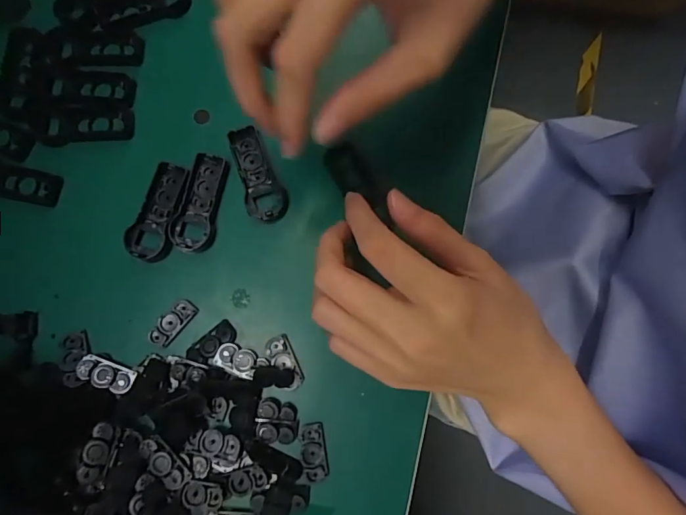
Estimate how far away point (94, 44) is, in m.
0.256
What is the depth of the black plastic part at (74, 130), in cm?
25.2
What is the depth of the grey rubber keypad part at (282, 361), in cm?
23.1
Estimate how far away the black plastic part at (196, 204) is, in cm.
24.3
